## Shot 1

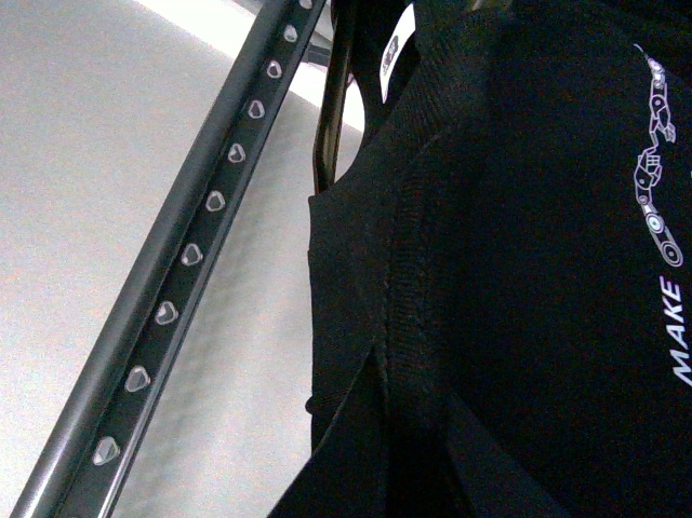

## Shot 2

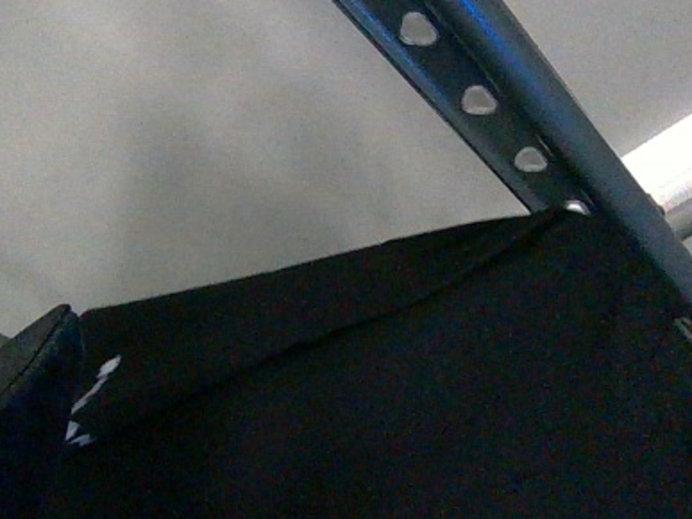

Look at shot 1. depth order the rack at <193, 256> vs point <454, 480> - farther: the rack at <193, 256>
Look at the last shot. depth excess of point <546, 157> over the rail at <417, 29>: 6.3 cm
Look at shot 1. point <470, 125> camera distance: 7.8 cm
